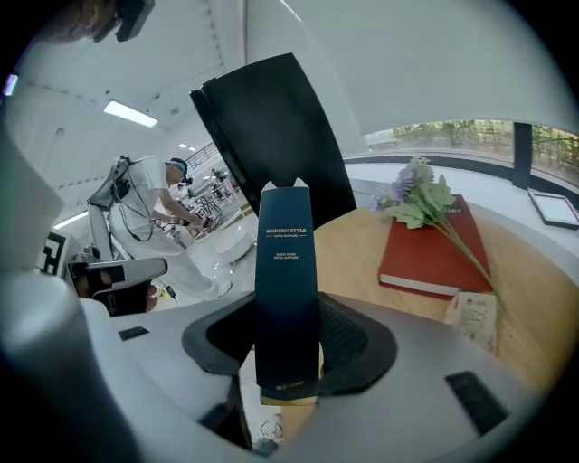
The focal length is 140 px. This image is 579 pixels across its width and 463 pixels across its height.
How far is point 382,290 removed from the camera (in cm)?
18.5

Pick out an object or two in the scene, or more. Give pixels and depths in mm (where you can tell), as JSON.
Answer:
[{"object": "window", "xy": [452, 134]}, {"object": "dark box", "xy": [286, 290], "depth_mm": 95}]

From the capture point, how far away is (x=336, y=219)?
41.6cm

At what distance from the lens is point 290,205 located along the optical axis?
0.354ft

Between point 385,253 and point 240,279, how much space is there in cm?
119.0

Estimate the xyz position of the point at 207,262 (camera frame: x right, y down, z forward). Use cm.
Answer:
(-122.0, 50.9, 180.6)

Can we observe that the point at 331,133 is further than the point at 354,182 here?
No

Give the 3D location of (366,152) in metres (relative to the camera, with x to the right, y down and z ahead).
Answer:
(0.515, -0.513, 0.788)

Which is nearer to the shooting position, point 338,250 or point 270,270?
point 270,270

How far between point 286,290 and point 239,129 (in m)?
0.475

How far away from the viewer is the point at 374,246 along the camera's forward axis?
0.263 metres

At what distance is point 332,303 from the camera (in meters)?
0.082

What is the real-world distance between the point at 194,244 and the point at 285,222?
161.57 inches

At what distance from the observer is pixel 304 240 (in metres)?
0.103

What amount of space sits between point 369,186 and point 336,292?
736 mm

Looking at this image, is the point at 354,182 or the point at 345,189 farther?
the point at 354,182

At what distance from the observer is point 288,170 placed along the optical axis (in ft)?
1.463

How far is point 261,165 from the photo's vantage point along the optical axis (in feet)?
1.393
